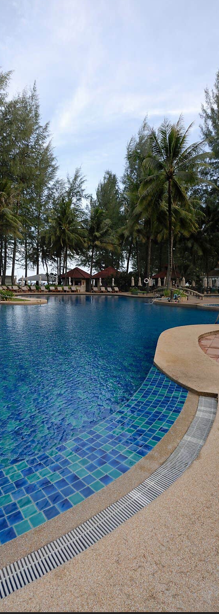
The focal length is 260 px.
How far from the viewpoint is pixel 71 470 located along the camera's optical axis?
2278 mm

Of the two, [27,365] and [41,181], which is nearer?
[27,365]

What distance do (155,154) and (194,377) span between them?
54.4ft

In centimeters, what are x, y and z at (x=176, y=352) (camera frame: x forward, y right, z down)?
(509, 129, 89)

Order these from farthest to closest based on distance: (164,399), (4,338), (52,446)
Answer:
1. (4,338)
2. (164,399)
3. (52,446)

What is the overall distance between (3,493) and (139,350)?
4.35 meters

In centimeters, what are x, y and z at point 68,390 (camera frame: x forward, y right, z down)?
(398, -62, 126)

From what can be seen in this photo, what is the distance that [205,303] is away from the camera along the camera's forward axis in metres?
15.1

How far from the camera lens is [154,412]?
3.26 meters

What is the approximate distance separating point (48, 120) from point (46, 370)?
32130 millimetres

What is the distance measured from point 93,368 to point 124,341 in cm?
215

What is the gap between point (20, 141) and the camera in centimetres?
2548

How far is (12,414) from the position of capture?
3320 millimetres

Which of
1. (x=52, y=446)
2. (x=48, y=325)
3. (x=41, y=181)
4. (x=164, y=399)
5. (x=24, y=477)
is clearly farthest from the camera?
(x=41, y=181)

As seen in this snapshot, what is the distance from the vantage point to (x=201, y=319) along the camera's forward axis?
1057 cm

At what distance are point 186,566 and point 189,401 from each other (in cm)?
210

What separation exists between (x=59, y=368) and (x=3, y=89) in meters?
28.6

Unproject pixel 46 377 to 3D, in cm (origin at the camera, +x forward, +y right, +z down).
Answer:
(441, -105, 120)

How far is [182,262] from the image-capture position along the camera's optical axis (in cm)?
2860

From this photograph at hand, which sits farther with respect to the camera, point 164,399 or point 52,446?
point 164,399

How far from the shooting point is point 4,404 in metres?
3.54

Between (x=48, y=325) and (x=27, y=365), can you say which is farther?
(x=48, y=325)

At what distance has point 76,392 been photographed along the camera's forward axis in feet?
12.8
